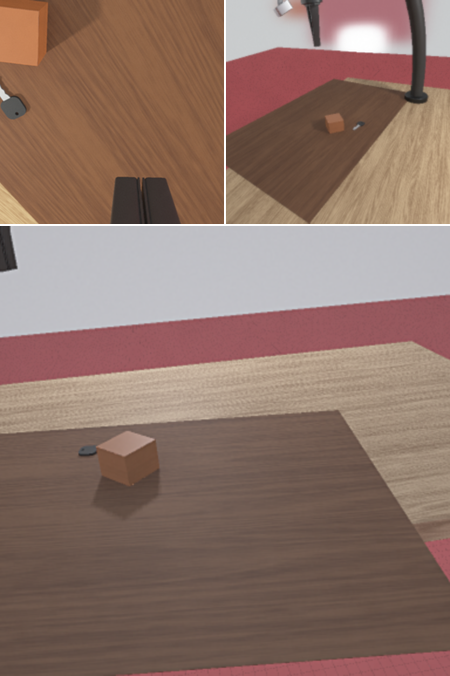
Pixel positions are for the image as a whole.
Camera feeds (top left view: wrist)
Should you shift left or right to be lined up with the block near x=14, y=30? Left
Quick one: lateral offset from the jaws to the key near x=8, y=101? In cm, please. Left by 11.9 cm
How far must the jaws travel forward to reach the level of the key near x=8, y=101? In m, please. 0.248 m
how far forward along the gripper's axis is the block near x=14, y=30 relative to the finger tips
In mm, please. 208 mm
